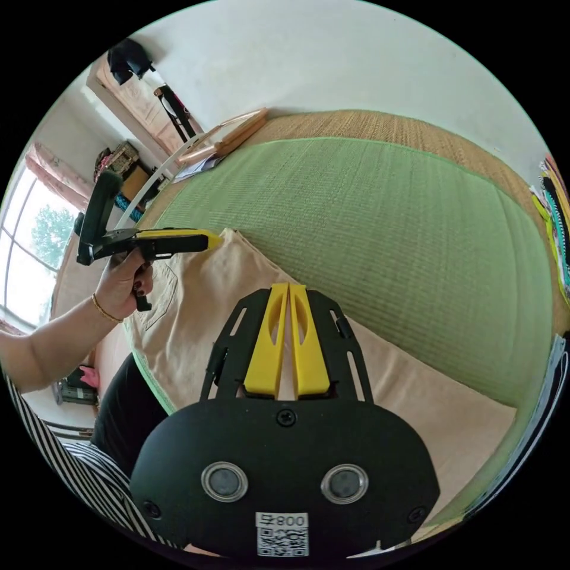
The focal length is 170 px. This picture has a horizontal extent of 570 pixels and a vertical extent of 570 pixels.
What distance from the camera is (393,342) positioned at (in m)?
0.211

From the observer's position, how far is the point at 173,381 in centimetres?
27.9

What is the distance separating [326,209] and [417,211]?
0.626 feet

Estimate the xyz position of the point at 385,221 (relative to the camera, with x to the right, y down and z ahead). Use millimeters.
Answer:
(185, -130, 273)

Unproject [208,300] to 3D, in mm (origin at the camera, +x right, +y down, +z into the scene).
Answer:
(-157, 21, 307)

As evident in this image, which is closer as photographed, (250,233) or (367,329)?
(367,329)

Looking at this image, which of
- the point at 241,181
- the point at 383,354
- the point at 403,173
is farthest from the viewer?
the point at 241,181

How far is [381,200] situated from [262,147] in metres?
0.531

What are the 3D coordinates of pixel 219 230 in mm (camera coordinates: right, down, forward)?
(-186, -160, 414)

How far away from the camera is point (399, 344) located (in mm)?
208

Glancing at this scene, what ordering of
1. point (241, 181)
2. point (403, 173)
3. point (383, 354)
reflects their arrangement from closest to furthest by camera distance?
1. point (383, 354)
2. point (403, 173)
3. point (241, 181)

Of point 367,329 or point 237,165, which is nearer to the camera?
point 367,329

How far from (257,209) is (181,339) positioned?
351mm

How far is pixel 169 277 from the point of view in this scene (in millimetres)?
353

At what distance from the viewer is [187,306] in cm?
31.6

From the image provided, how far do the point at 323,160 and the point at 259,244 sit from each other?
0.313 m

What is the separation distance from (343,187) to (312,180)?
0.086 m

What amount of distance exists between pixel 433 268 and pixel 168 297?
0.549m

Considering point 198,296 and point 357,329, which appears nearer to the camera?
point 357,329

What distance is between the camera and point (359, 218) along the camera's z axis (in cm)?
29.2

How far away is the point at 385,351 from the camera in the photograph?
0.675 feet

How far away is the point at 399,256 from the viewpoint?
0.809 feet

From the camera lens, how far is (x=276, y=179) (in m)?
0.412
